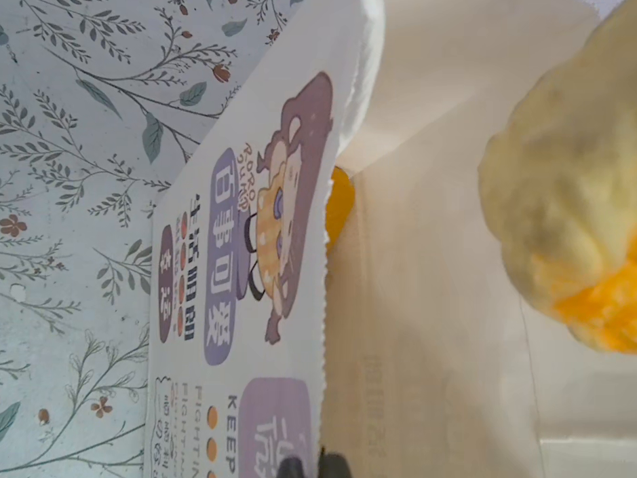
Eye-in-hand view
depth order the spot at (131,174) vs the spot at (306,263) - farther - The spot at (131,174)
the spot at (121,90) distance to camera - 36.0 cm
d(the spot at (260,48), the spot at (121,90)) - 13.7 cm
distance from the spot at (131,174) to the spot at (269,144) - 24.0 cm
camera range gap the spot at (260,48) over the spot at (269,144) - 28.4 cm
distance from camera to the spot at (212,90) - 39.7 cm
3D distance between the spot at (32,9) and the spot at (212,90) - 14.3 cm
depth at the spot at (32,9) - 34.3 cm
